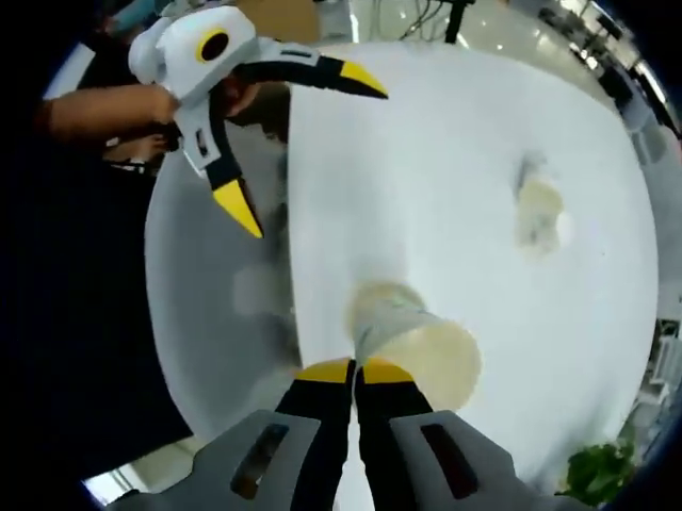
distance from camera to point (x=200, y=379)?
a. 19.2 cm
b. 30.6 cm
a
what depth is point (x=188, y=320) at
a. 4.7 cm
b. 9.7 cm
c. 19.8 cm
c
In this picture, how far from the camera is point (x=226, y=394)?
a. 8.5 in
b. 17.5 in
a
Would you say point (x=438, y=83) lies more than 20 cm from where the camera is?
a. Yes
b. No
a
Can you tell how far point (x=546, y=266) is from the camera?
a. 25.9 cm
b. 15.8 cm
a
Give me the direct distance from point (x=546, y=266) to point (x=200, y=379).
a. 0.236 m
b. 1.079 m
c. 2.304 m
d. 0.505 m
d
